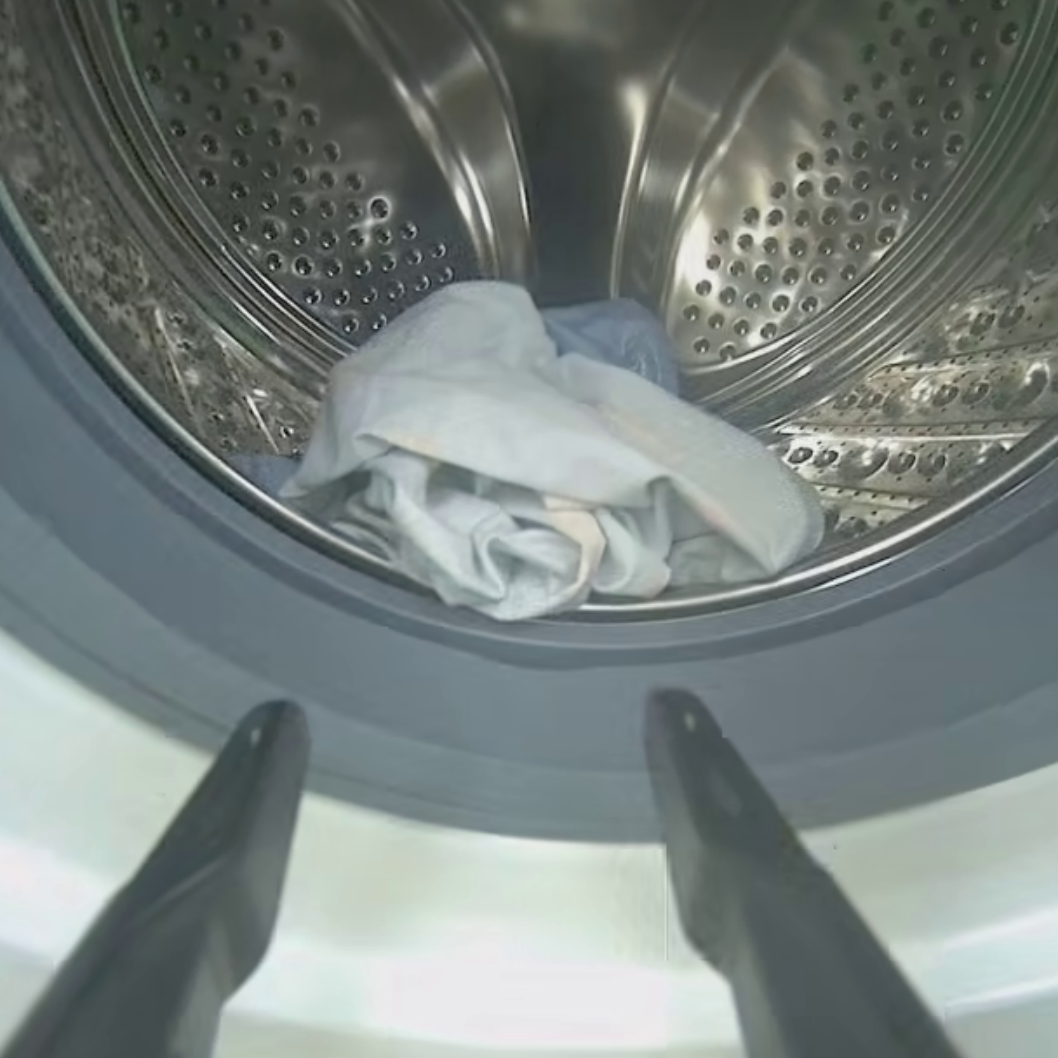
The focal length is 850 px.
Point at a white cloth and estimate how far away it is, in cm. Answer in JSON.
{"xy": [535, 482], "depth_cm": 25.3}
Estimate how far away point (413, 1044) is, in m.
0.243
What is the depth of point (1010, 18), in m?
0.375
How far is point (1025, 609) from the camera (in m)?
0.206
